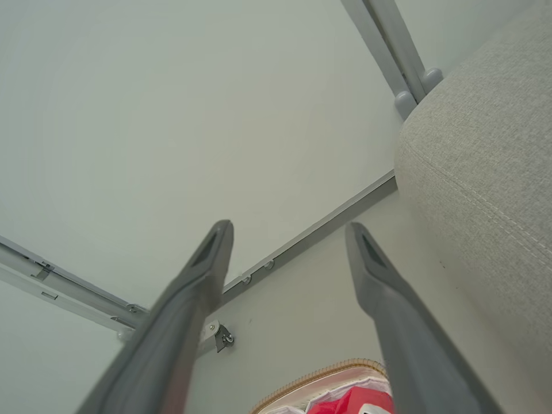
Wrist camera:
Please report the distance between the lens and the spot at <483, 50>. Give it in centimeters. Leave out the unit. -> 32
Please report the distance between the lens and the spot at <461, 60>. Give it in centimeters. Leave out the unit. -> 58
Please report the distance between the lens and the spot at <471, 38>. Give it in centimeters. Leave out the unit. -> 56
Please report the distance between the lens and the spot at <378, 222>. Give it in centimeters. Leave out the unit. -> 74
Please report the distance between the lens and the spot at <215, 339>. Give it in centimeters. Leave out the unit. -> 80
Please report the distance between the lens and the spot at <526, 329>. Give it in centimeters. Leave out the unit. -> 21
